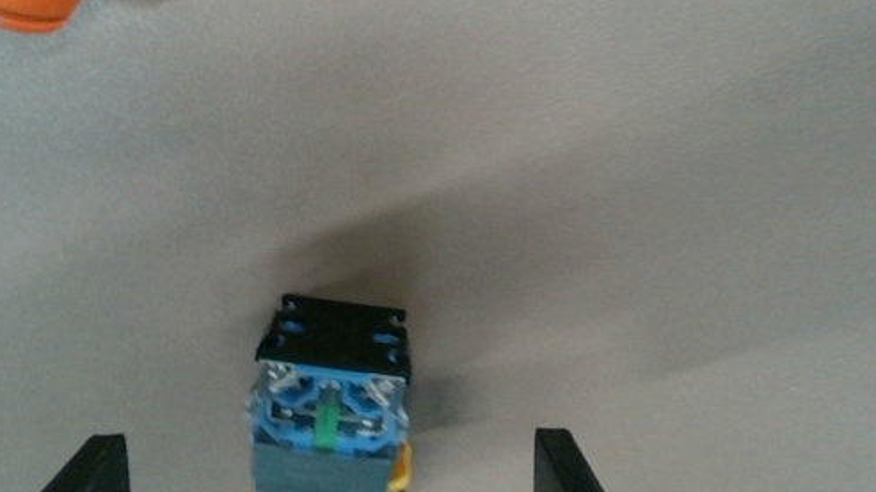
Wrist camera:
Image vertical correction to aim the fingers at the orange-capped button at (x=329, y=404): Up
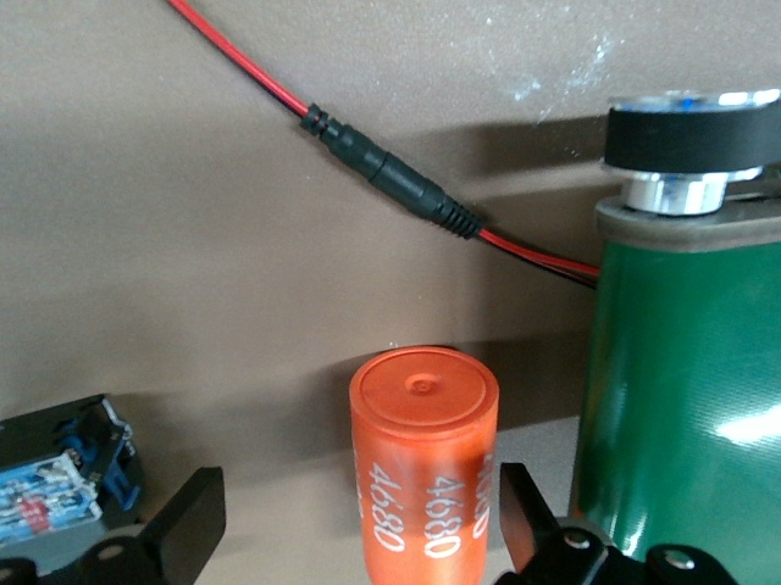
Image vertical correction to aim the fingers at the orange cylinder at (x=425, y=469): Up
